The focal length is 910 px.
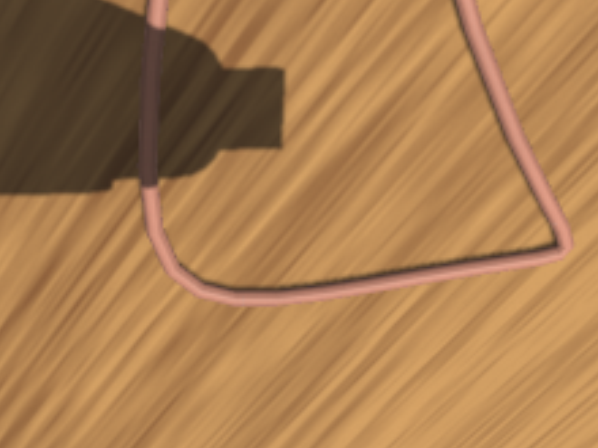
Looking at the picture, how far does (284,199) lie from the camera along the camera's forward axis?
0.188 metres

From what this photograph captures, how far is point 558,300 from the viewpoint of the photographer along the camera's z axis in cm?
20.9

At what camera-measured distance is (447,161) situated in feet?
0.610

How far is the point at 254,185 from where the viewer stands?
185 mm
